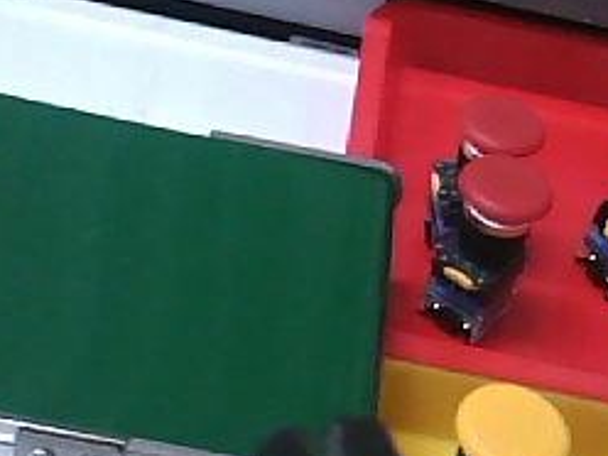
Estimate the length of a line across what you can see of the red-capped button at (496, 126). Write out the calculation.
Actual span: about 3.5 cm
Edge pixels: (462, 126), (543, 126)
Apparent span = 543 - 462 = 81 px
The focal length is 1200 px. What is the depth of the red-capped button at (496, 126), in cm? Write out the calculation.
Depth = focal length * actual span / apparent span = 1200 * 3.5 / 81 = 51.9 cm
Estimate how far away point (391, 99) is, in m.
0.612
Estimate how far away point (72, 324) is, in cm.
39.9
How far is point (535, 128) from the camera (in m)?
0.511
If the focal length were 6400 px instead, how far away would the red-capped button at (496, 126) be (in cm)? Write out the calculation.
Depth = focal length * actual span / apparent span = 6400 * 3.5 / 81 = 276.5 cm
